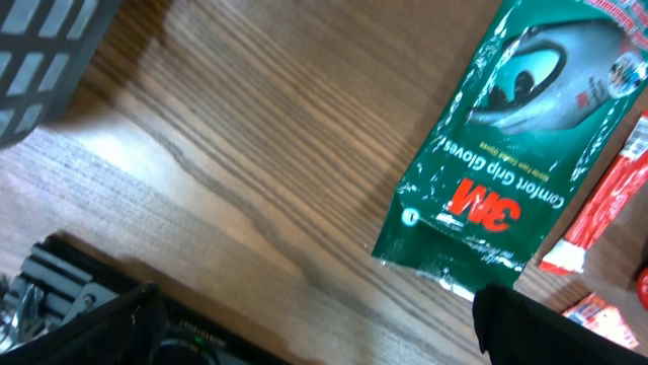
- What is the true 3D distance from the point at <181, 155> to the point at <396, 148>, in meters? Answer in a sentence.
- The estimated distance from the point at <396, 148> to the point at <181, 155> is 0.170 meters.
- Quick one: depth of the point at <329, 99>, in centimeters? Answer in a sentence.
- The point at <329, 99> appears at a camera distance of 25.0 centimeters.
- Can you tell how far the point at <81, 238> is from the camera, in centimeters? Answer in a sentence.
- Seen from the camera, the point at <81, 238> lies at a depth of 27.5 centimeters.
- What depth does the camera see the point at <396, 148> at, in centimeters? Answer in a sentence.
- The distance between the lens and the point at <396, 148> is 26.3 centimeters.
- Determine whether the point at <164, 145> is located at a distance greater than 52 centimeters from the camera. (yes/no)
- No
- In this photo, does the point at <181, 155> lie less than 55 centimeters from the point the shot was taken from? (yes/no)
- Yes
